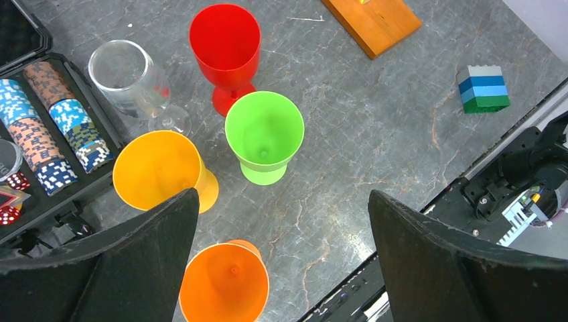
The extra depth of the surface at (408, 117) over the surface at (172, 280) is 39.5 centimeters.
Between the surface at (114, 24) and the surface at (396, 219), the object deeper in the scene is the surface at (114, 24).
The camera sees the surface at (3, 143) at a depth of 37.5 centimeters.
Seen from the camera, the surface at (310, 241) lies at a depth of 44.6 centimeters.
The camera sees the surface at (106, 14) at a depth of 49.6 centimeters.
